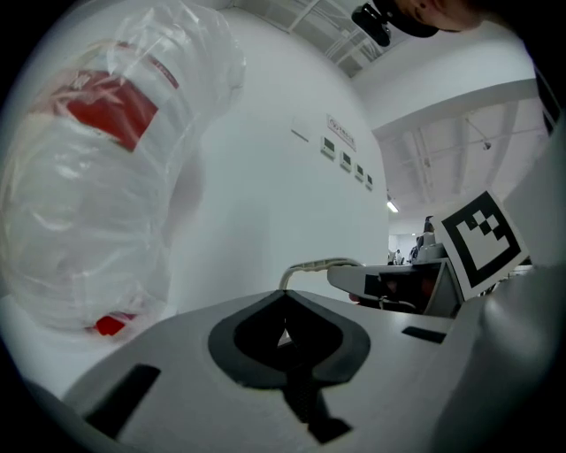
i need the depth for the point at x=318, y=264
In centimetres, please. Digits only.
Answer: 17.6
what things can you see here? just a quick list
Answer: clear plastic-wrapped item, black and white marker, wall panels, gripper parts
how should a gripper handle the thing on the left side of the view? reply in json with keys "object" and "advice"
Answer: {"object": "clear plastic-wrapped item with red markings", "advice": "grip it gently around the middle and avoid snagging or tearing the loose plastic"}
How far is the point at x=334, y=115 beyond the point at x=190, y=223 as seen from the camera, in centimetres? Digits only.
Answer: 35.9
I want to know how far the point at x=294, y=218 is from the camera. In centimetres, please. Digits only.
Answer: 41.4
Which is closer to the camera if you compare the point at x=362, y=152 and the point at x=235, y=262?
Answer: point at x=235, y=262
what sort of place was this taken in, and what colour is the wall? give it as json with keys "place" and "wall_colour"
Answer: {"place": "indoor room, maybe a lab or workshop", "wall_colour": "white"}
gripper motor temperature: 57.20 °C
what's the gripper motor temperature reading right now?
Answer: 57.20 °C
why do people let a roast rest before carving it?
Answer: resting helps the meat hold on to its juices so it stays moist when sliced.
